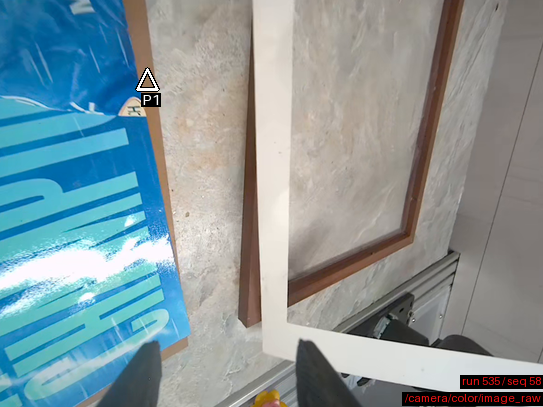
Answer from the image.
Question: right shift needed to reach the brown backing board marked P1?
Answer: No.

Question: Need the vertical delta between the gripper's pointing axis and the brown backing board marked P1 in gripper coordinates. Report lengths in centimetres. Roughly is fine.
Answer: You need 5 cm up.

